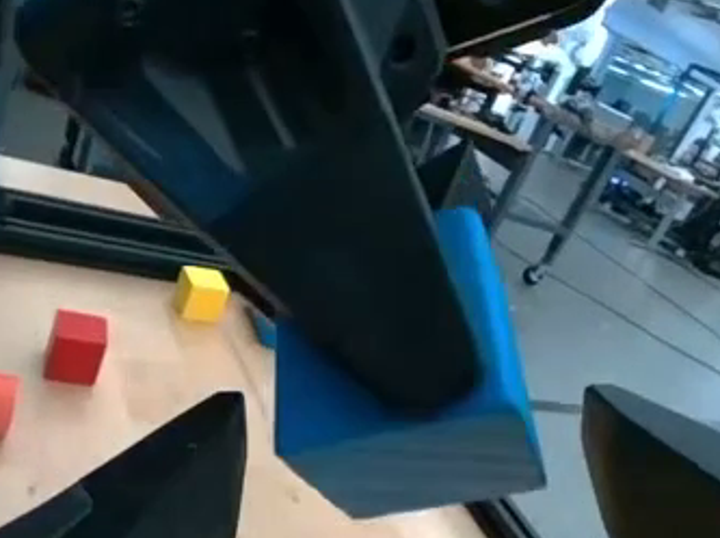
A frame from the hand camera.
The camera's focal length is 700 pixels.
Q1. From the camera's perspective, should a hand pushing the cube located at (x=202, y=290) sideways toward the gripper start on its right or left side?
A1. left

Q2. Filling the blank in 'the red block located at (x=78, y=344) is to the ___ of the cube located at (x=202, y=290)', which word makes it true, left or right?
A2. left

